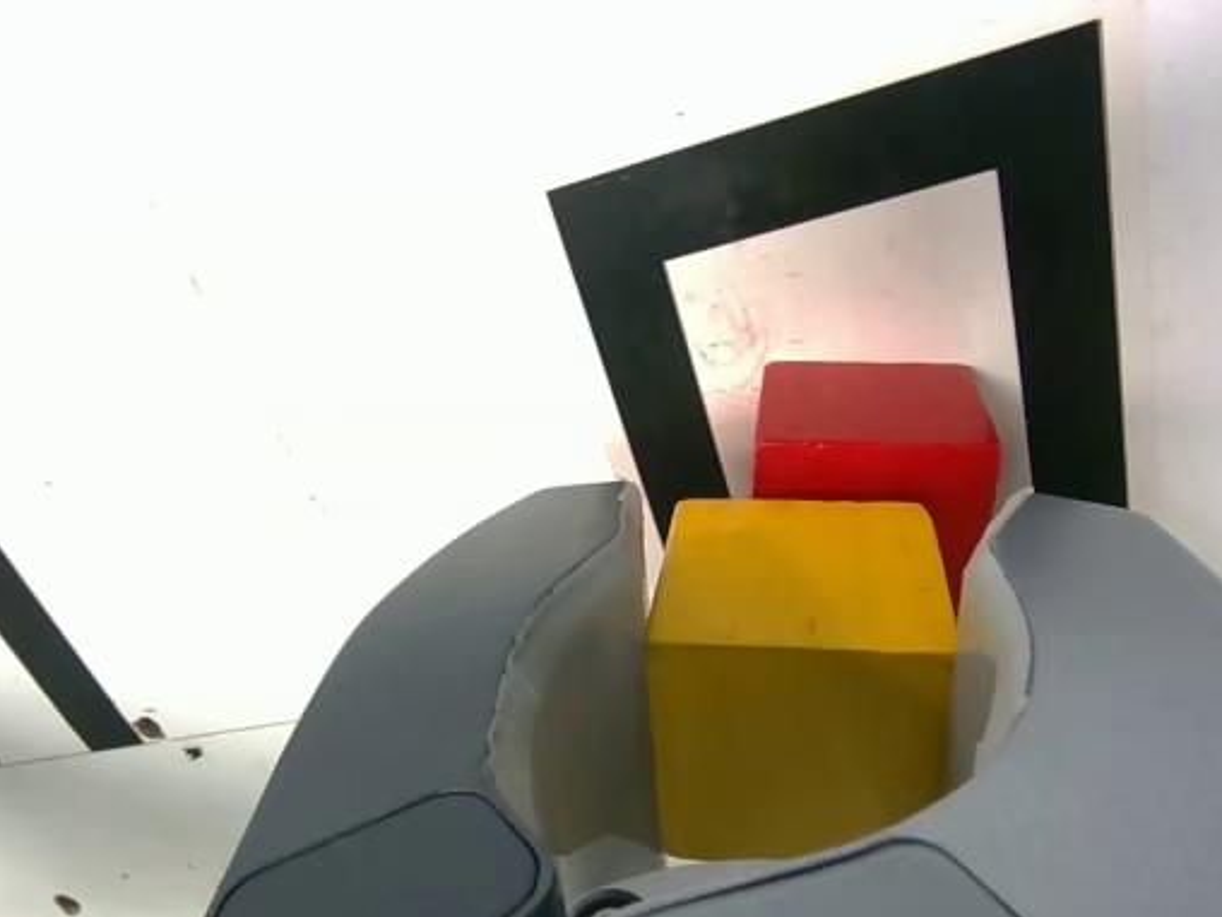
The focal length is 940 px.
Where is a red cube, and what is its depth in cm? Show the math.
Position in the image: (881, 446)
Endpoints: (756, 457), (998, 487)
Apparent size = √((998 − 756)² + (487 − 457)²) = 244 px
Real size ≈ 3.9 cm
Distance = focal length × real size / apparent size = 940 × 3.9 / 244 = 15.0 cm
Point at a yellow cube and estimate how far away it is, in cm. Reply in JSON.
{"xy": [802, 675], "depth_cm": 11.9}
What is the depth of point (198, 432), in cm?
21.5
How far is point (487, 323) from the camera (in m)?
0.19
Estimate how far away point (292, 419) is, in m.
0.21
